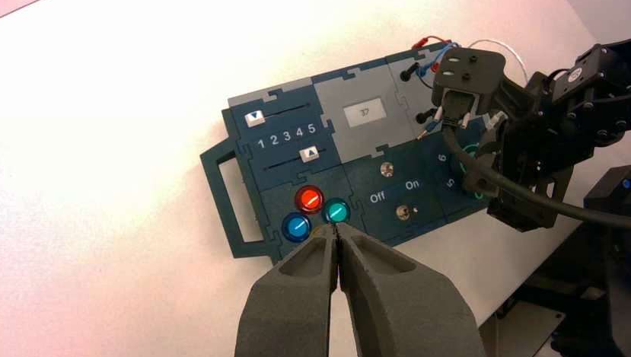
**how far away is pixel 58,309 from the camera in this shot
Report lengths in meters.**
From where the picture was taken, pixel 58,309 is about 0.370 m away.

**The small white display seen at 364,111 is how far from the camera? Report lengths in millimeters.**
The estimated depth of the small white display seen at 364,111 from the camera is 404 mm.

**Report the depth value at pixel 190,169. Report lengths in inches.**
In camera coordinates, pixel 190,169 has a depth of 16.5 in.

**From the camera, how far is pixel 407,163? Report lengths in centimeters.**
The distance from the camera to pixel 407,163 is 40.5 cm.

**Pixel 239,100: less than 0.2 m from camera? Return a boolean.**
False

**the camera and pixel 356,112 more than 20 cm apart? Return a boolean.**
True

